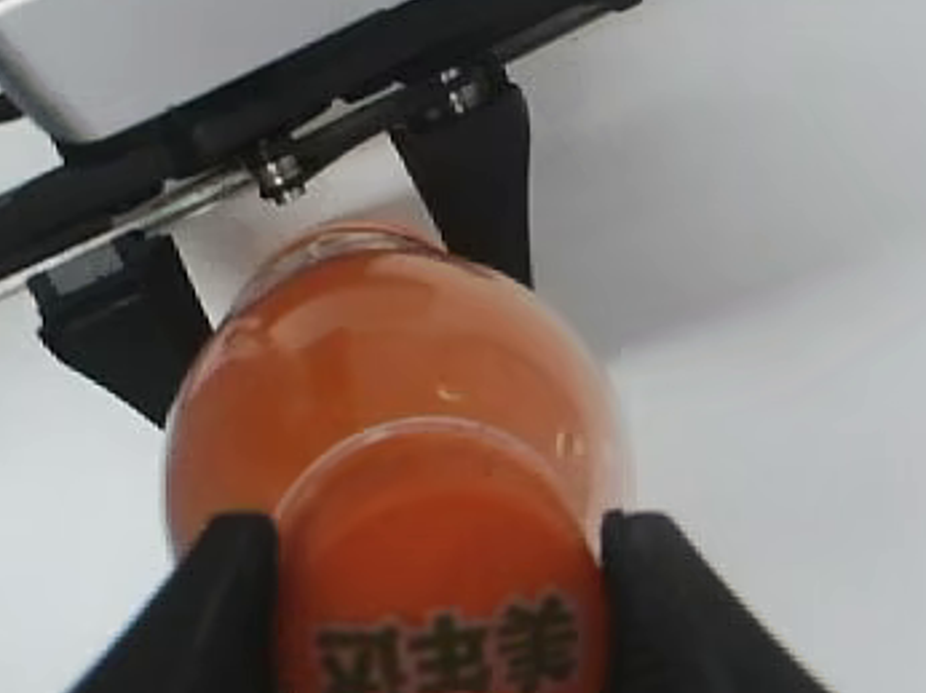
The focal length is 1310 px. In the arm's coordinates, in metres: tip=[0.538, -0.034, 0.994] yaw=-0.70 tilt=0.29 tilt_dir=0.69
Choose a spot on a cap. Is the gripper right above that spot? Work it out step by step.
Cap: pixel (437, 656)
Where the gripper would land: (443, 616)
Gap right in the picture: about -0.001 m
Gap up in the picture: about 0.001 m
Picture right, in the arm's axes = (cos(yaw), sin(yaw)) = (cos(-0.70), sin(-0.70)) = (0.765, -0.644)
Picture up, in the arm's axes = (-sin(yaw), cos(yaw)) = (0.644, 0.765)
Move = gap right * picture right + gap up * picture up = -0.001 * (0.765, -0.644) + 0.001 * (0.644, 0.765) = (0.000, 0.001) m
Target = tip + move = (0.538, -0.034) + (0.000, 0.001) = (0.538, -0.033) m
Length of the move = sqrt(0.000^2 + 0.001^2) = 0.001 m
Lined up (within 0.02 m)? 0.001 < 0.02, so yes
